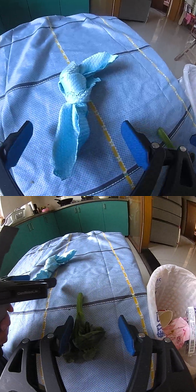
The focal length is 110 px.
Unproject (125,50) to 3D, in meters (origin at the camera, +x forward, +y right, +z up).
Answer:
(0.208, 0.058, 0.092)

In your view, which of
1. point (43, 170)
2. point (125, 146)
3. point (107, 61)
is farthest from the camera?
point (107, 61)

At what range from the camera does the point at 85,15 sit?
27.2 centimetres

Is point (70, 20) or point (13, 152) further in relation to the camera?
point (70, 20)

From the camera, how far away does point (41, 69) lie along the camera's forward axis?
0.532 ft

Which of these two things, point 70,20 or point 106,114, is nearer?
point 106,114

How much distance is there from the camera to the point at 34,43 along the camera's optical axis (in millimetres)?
184

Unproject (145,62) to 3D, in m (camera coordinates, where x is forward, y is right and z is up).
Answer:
(0.201, 0.096, 0.067)

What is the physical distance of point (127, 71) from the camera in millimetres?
179

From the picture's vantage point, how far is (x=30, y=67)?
15.2 centimetres

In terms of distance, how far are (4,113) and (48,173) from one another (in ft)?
0.32

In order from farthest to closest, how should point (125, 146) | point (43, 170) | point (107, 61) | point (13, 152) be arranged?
point (107, 61) → point (125, 146) → point (43, 170) → point (13, 152)

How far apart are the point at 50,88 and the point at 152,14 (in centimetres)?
349.6

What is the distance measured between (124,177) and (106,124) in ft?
0.23

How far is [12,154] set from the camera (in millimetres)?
57

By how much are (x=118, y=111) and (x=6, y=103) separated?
0.505 feet

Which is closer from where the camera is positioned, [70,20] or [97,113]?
[97,113]

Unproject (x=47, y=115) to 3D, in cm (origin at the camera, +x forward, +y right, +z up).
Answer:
(12.8, -6.2, -2.2)

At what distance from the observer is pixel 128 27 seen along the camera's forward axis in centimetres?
27.2

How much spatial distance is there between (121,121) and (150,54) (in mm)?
170

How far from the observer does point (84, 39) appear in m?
0.21

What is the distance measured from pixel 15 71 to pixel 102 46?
0.17 m

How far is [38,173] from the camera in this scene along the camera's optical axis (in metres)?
0.09
